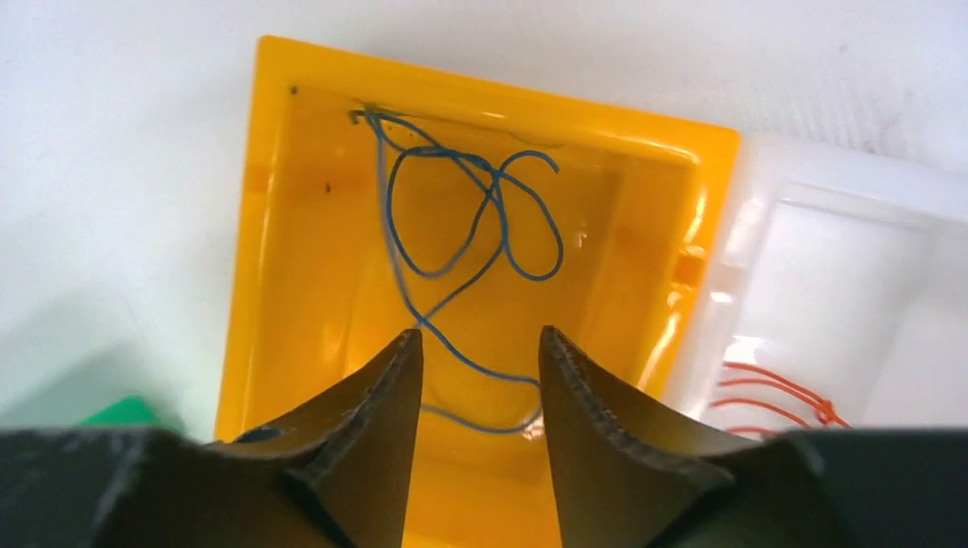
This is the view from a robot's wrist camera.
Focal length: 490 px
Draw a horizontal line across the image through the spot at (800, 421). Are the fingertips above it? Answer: yes
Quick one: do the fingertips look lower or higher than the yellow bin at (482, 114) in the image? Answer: lower
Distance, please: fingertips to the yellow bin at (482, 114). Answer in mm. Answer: about 64 mm
